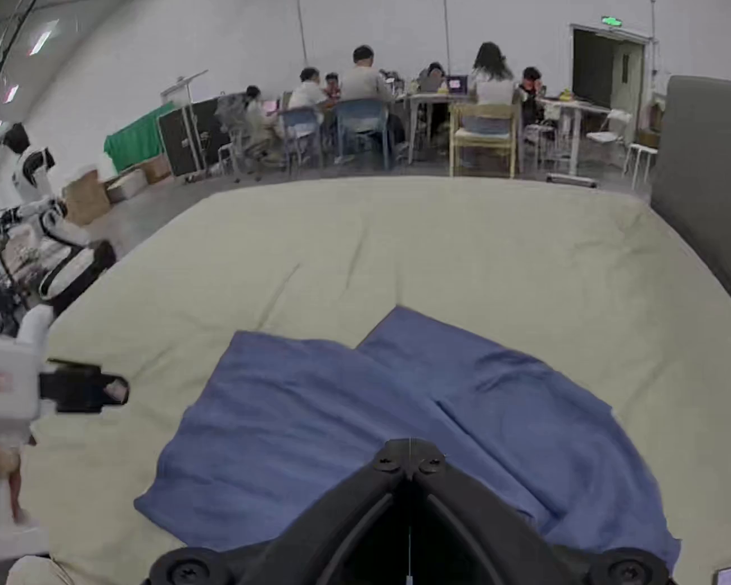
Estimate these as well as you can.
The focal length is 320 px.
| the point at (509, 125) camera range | 2247 mm |
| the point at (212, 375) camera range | 494 mm |
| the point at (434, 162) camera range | 3397 mm |
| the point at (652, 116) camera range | 3451 mm |
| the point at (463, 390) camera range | 403 mm |
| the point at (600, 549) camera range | 192 mm |
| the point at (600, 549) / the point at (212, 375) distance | 592 mm |
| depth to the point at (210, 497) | 321 mm |
